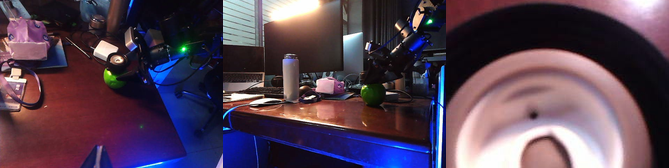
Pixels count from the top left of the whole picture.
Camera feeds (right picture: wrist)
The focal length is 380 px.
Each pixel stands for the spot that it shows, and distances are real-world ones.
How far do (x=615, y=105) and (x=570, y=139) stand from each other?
1.1 centimetres

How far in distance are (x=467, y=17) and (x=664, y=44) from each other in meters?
0.107

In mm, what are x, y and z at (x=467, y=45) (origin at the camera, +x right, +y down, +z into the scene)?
(-20, -8, 83)

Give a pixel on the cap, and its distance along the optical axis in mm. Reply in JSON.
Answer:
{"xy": [539, 142], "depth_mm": 77}

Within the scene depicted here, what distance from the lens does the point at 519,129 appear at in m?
0.077

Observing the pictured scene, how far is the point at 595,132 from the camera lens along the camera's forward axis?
7.5cm

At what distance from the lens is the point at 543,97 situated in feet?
0.255

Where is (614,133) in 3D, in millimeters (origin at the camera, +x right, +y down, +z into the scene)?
(11, 9, 73)

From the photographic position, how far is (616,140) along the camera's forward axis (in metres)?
0.073

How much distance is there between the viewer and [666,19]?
198 millimetres

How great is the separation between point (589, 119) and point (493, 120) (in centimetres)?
1.9

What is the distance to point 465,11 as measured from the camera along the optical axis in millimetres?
210

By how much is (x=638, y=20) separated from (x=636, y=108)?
0.133m

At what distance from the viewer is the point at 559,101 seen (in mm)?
78

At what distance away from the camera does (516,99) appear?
77 millimetres
